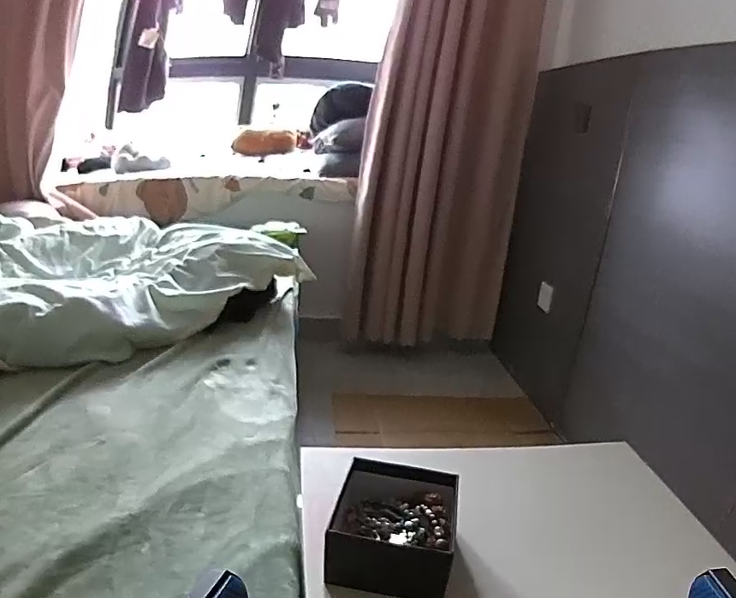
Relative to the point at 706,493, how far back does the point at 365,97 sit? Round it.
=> It's 48 inches farther away.
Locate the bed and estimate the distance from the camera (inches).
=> 58,475, 19 inches
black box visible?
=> Yes
